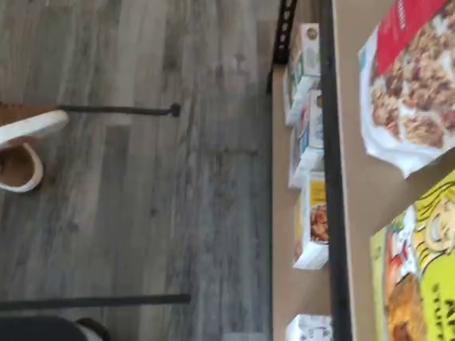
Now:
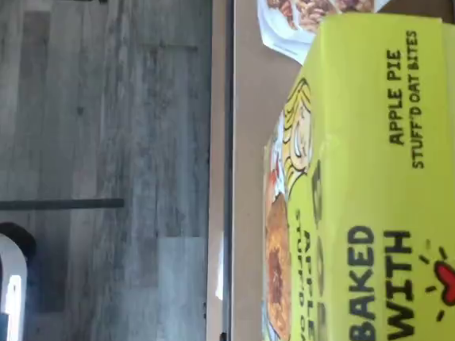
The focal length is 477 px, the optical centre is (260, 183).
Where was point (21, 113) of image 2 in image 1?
[101, 214]
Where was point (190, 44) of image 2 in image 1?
[251, 148]
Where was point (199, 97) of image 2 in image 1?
[260, 197]
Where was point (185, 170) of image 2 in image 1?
[248, 265]
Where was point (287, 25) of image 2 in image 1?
[393, 139]
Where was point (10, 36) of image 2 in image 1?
[94, 147]
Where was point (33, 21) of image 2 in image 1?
[115, 134]
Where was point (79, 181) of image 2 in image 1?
[149, 278]
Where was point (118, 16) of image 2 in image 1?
[188, 127]
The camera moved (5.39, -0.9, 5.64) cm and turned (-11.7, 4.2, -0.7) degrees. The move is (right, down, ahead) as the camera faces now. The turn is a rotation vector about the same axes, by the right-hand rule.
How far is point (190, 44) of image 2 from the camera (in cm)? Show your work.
Same point in image 1: (251, 148)
Lens distortion: small
Without the rotation = (251, 148) rotated by (11.7, -4.2, 0.7) degrees = (216, 46)
Disparity in x = 216 − 190 = 26 px
Pixels from centre = 216 − 260 = -44 px
Depth = (focal length × move right − pixels from centre × move ahead) ÷ disparity = (477 × 5.39 − (-44) × 5.64) ÷ 26 = (2571.03 − (-248.16)) ÷ 26 = 2819.19 ÷ 26 = 108.4 cm
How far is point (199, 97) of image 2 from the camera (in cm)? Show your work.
Same point in image 1: (260, 197)
Lens distortion: small
Without the rotation = (260, 197) rotated by (11.7, -4.2, 0.7) degrees = (225, 98)
Disparity in x = 225 − 199 = 26 px
Pixels from centre = 225 − 260 = -35 px
Depth = (focal length × move right − pixels from centre × move ahead) ÷ disparity = (477 × 5.39 − (-35) × 5.64) ÷ 26 = (2571.03 − (-197.4)) ÷ 26 = 2768.43 ÷ 26 = 106.5 cm
